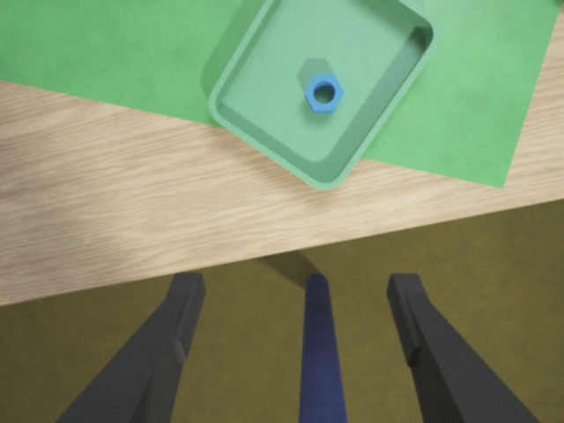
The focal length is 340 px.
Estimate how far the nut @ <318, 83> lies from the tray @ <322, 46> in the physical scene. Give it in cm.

About 4.1 centimeters

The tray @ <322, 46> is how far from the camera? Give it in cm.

About 32.8 centimeters

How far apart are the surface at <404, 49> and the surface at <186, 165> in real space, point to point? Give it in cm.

About 24.2 centimeters

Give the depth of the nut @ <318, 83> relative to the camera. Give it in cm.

About 31.8 centimeters

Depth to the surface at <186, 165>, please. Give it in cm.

About 35.9 centimeters

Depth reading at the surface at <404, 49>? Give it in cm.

About 32.2 centimeters

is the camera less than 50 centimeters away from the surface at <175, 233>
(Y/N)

Y

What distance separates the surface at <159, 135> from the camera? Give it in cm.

About 35.7 centimeters

